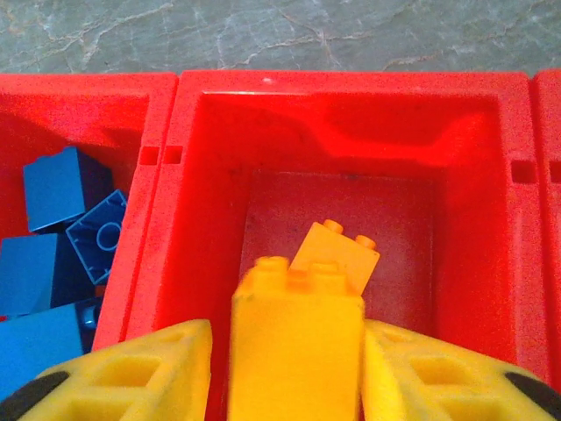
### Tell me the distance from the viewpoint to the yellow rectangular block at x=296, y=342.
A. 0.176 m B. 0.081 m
B

